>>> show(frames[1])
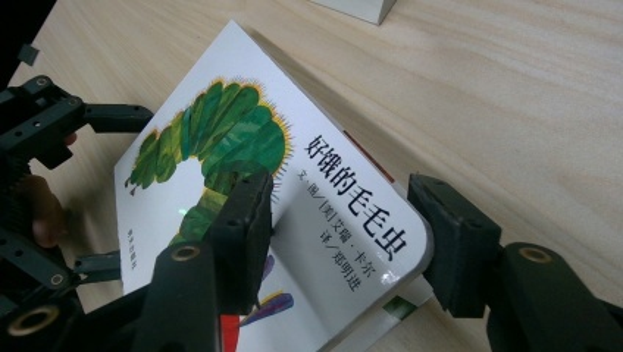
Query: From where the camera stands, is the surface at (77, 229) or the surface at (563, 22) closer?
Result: The surface at (563, 22)
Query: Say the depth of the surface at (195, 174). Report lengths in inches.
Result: 6.6 inches
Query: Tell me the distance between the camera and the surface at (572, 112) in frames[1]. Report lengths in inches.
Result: 4.6 inches
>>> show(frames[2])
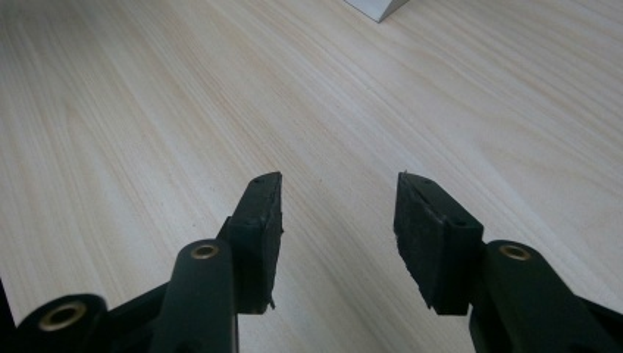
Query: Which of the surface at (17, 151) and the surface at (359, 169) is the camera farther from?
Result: The surface at (17, 151)
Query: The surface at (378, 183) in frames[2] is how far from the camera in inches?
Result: 6.6 inches
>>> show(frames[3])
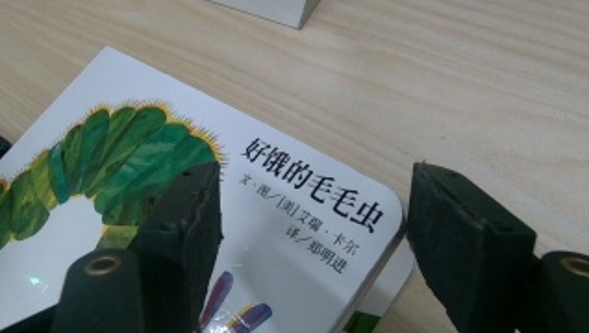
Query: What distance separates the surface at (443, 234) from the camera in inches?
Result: 3.2 inches
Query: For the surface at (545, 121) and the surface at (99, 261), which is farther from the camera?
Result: The surface at (545, 121)
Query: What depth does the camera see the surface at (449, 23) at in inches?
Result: 7.3 inches
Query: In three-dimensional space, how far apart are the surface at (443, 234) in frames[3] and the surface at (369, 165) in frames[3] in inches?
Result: 3.5 inches
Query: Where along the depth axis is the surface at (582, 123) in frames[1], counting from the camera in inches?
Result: 4.5 inches
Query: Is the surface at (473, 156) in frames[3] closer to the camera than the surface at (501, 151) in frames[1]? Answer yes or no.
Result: No
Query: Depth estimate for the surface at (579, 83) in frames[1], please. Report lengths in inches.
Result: 4.6 inches
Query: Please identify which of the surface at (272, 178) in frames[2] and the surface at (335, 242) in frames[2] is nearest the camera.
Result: The surface at (272, 178) in frames[2]
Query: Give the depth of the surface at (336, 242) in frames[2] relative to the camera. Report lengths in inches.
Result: 6.2 inches
